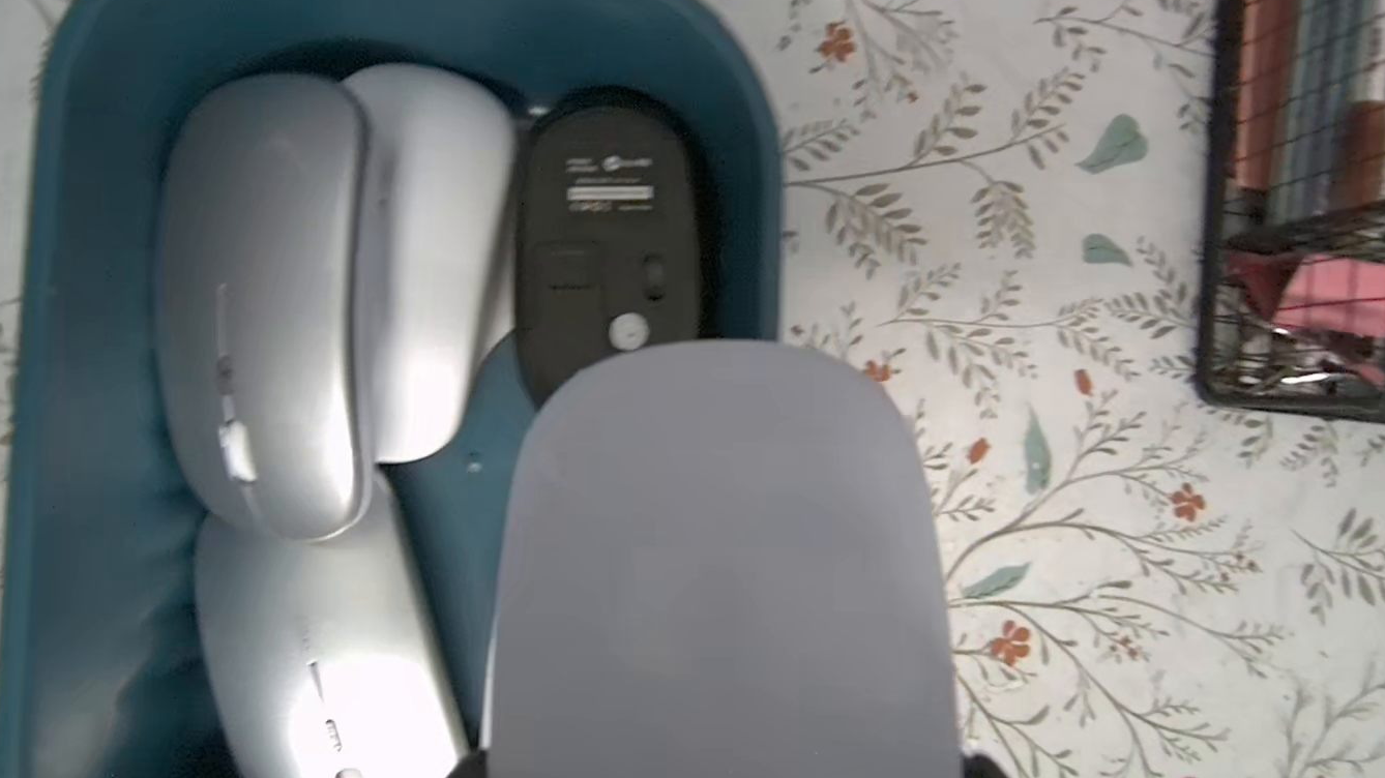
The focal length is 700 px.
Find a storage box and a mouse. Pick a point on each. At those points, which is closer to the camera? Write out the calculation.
Storage box: at (41, 560), depth ≈ 14.6 cm
Mouse: at (725, 604), depth ≈ 8.3 cm
Compare the depths: 8.3 < 14.6
Closer to the camera: mouse
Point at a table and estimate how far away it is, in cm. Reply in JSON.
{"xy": [1277, 666], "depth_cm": 28.2}
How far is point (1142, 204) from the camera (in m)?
0.271
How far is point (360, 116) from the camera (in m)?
0.169
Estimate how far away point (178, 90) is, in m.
0.172
